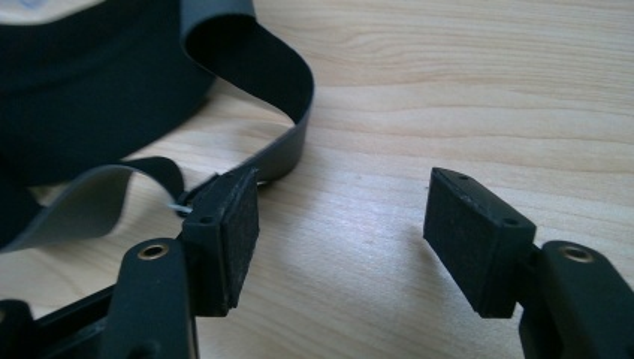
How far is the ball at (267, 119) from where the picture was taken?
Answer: not found
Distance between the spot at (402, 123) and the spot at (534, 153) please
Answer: 5.5 cm
